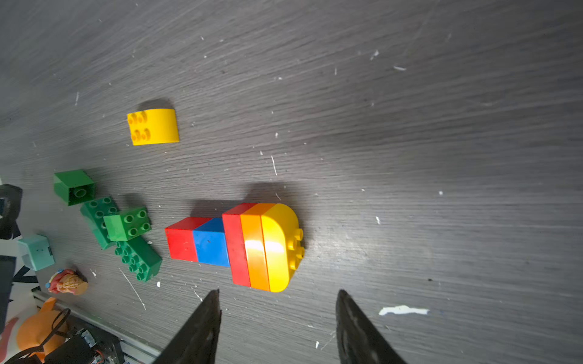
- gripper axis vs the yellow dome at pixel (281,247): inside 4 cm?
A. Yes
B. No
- A
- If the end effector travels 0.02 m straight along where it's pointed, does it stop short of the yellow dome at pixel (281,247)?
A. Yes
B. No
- A
